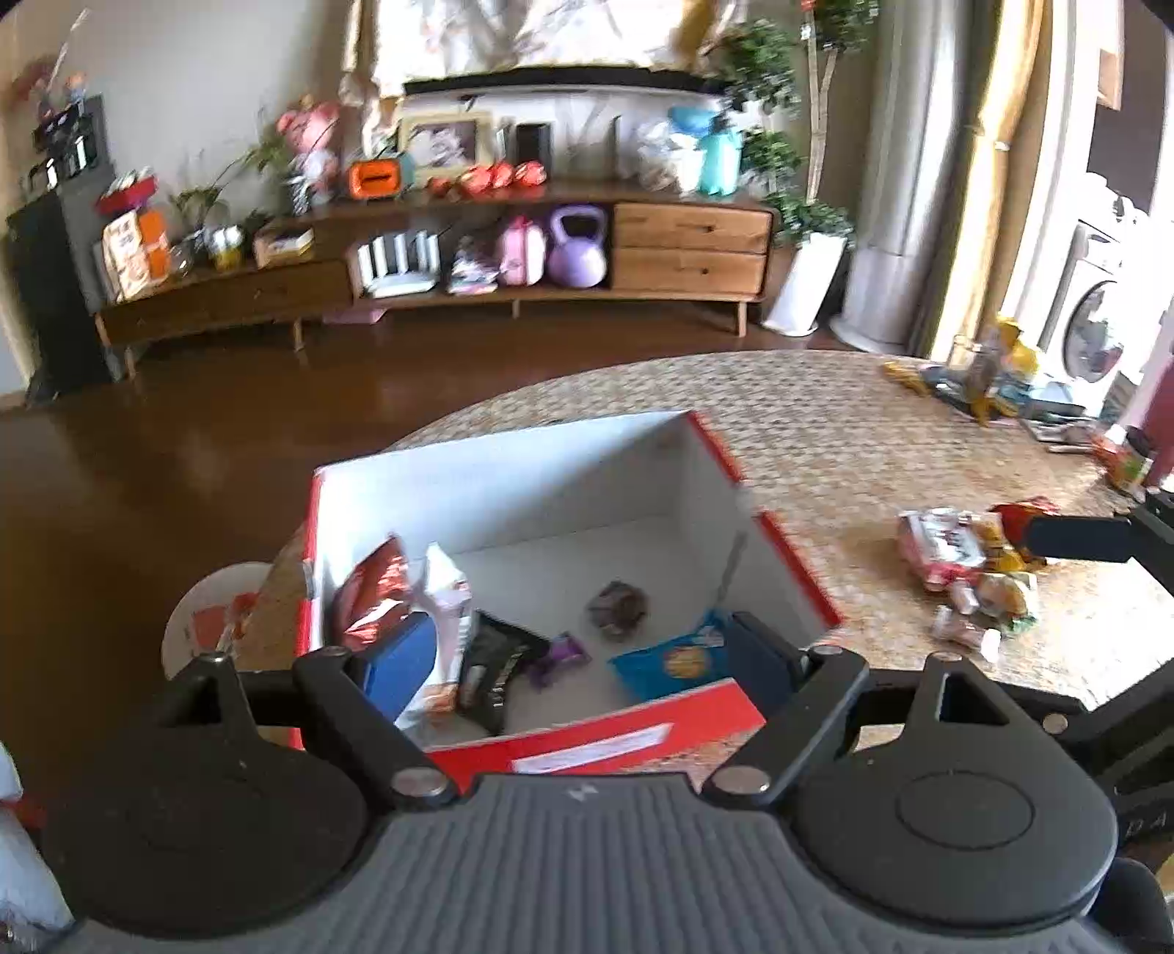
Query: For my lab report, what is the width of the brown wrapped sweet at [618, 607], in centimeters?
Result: 4.3 cm wide.
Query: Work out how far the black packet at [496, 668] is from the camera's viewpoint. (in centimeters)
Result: 32.8 cm.
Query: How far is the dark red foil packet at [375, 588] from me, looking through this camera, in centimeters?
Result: About 29.0 cm from the camera.
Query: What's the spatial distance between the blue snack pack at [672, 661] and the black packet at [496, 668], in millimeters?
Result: Somewhere around 110 mm.
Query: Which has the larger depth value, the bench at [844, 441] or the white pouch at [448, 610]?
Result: I think the bench.
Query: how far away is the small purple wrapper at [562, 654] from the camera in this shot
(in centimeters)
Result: The small purple wrapper at [562, 654] sits about 36.4 cm away.
